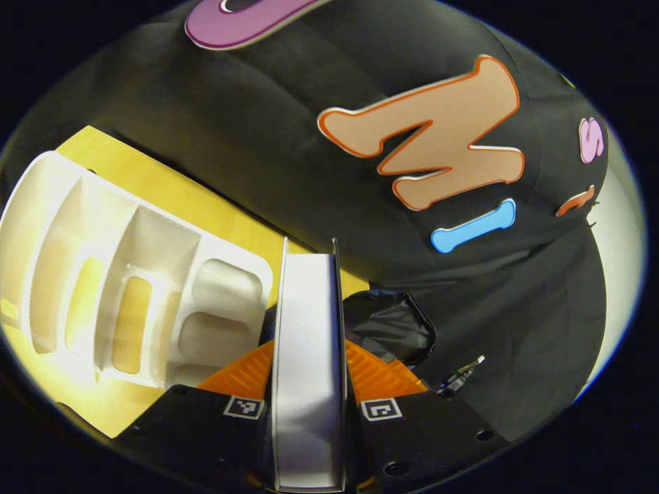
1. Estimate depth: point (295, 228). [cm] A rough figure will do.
52
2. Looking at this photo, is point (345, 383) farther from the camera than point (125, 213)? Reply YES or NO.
NO
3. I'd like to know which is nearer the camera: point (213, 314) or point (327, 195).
point (213, 314)
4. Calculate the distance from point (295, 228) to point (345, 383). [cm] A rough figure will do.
46
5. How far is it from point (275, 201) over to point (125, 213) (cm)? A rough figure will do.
30
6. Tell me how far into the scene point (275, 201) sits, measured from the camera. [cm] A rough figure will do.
43
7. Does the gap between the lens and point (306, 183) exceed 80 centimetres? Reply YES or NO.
NO
